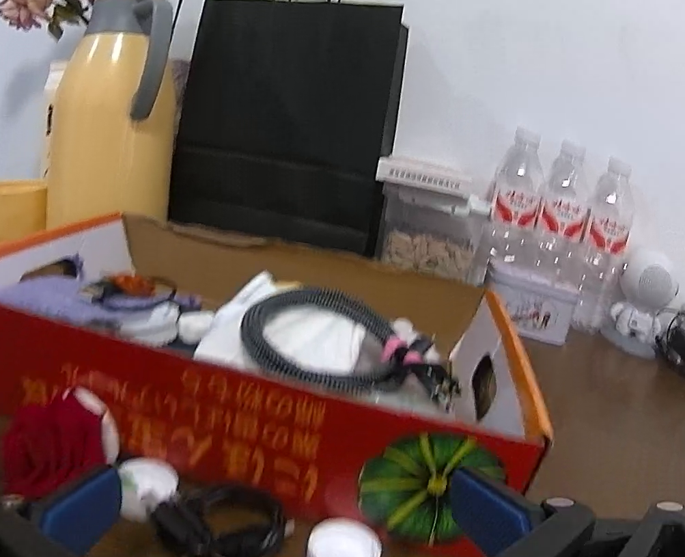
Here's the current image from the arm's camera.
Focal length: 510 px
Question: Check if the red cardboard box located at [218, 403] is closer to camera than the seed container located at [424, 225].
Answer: yes

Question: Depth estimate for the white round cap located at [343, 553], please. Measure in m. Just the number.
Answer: 0.183

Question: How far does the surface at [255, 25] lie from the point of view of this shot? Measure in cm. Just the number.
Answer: 56.0

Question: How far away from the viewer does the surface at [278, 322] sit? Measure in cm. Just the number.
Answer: 27.5

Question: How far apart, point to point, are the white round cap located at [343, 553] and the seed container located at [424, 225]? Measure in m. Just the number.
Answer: 0.415

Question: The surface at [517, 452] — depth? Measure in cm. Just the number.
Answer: 18.0

